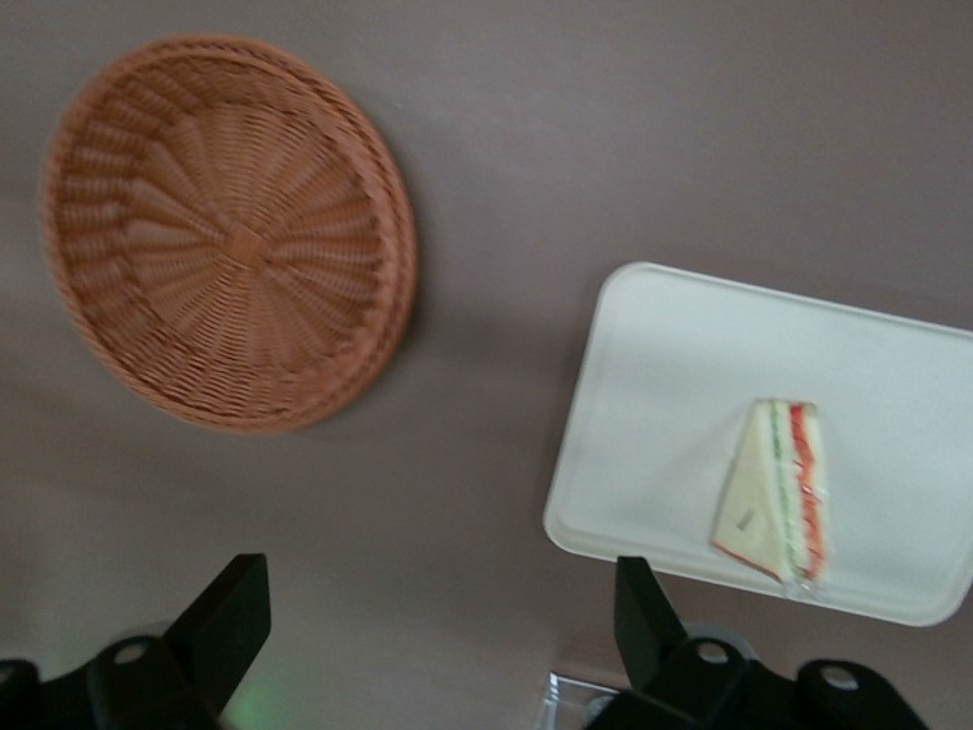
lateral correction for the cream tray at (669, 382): Right.
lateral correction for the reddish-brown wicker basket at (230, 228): Left.
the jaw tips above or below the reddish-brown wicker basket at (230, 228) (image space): Below.
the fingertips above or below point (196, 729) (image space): Above.
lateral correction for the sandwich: Right.
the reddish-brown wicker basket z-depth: 19 in.
